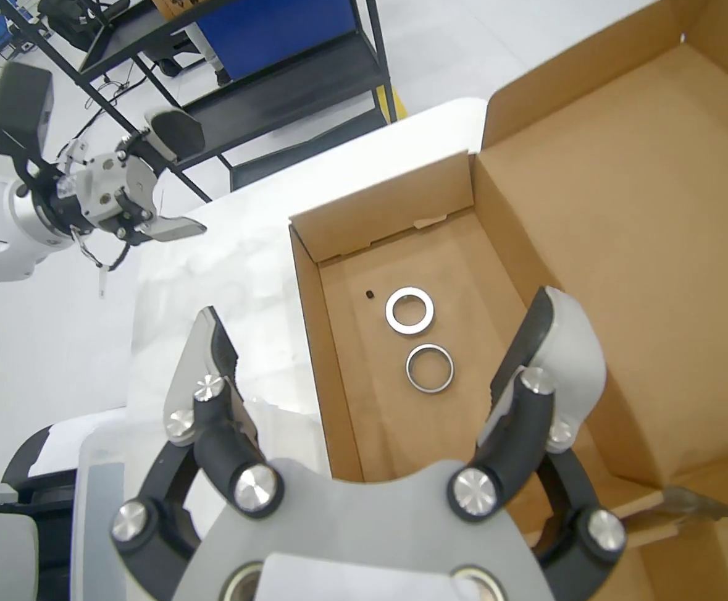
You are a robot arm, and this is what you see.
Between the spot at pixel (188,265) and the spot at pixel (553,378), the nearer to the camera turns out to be the spot at pixel (553,378).
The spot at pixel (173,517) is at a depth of 73 millimetres.
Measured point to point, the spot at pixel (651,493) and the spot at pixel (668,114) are 276 millimetres apart.
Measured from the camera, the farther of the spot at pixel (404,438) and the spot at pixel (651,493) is the spot at pixel (404,438).
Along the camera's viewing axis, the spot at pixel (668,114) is 196 millimetres out.
